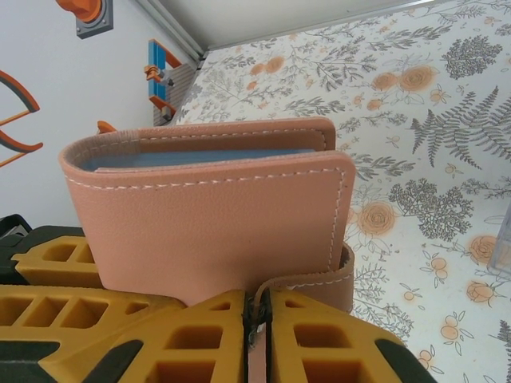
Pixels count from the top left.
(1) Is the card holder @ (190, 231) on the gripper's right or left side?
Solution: left
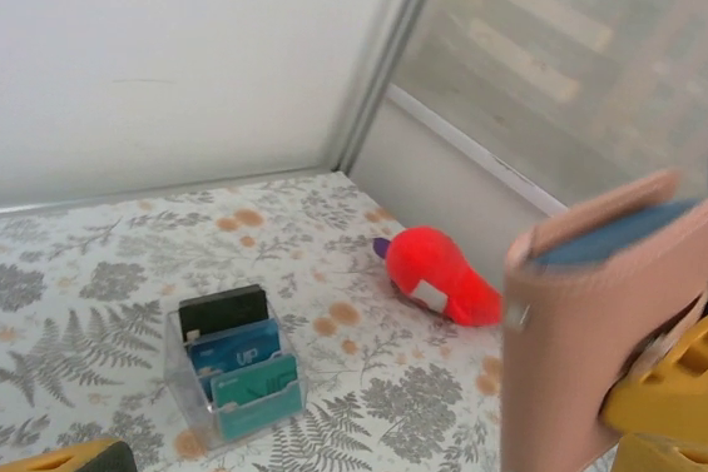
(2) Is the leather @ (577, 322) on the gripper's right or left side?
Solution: right
